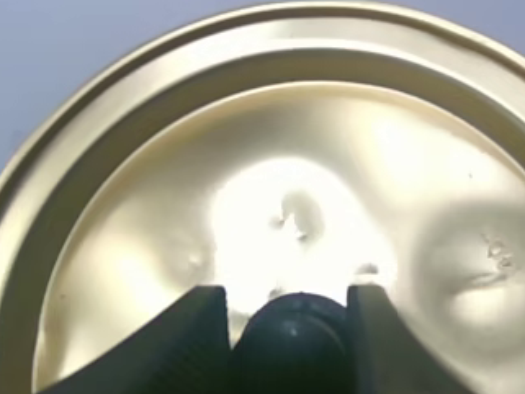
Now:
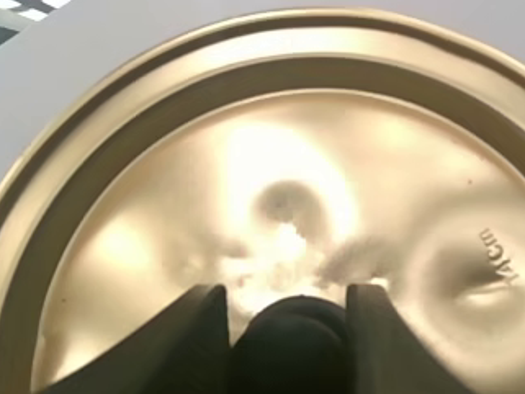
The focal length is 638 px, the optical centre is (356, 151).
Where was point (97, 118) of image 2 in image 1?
moved
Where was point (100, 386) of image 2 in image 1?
on the gripper
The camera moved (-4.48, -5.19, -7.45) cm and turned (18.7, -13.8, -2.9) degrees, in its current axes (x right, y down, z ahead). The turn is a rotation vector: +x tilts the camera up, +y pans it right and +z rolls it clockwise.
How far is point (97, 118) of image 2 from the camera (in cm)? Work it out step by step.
In image 1: it moved, so can't triangulate
Depth by eye ≈ 15.6 cm
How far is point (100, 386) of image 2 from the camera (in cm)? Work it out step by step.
In image 1: it moves with the camera, so can't triangulate
Depth by eye ≈ 8.2 cm
